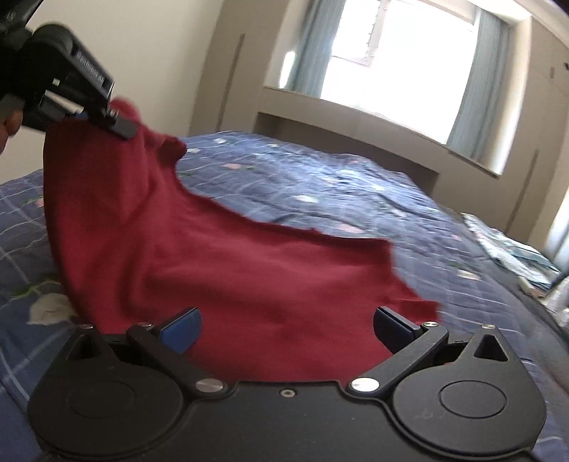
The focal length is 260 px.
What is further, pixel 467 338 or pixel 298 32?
pixel 298 32

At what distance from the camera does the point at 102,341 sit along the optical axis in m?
0.07

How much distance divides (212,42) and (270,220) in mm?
2013

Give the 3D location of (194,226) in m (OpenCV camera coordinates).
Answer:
(-0.114, -0.021, 0.308)

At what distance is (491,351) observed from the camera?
0.07 m

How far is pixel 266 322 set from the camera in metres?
0.20

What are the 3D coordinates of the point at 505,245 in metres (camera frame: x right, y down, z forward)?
(0.918, 0.008, 0.844)

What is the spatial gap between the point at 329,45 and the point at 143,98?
155.0 centimetres

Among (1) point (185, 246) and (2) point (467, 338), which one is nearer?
(2) point (467, 338)

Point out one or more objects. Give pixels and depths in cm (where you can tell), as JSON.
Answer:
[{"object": "dark red sweater", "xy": [249, 270], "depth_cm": 25.1}, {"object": "blue checked quilt", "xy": [319, 185]}]

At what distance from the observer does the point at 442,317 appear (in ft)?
0.92

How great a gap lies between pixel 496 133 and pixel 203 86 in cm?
245.6

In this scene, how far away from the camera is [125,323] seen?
16.8 centimetres

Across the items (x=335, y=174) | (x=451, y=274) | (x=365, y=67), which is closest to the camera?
(x=451, y=274)

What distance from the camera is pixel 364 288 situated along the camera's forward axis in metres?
0.27

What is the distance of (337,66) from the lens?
1.93 metres

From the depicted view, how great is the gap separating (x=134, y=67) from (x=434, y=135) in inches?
91.30

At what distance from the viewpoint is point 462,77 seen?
163.6cm
